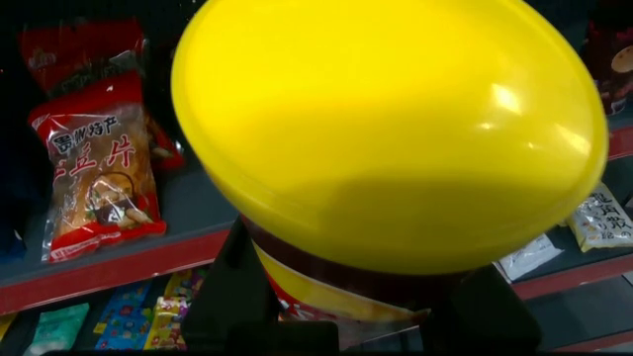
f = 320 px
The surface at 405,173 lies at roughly 5.0 centimetres from the camera.
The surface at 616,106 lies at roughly 41.0 centimetres from the camera.
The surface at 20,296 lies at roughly 45.0 centimetres from the camera.
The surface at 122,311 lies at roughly 82.8 centimetres from the camera.
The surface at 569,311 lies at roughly 101.1 centimetres from the camera.
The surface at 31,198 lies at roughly 59.3 centimetres from the camera.
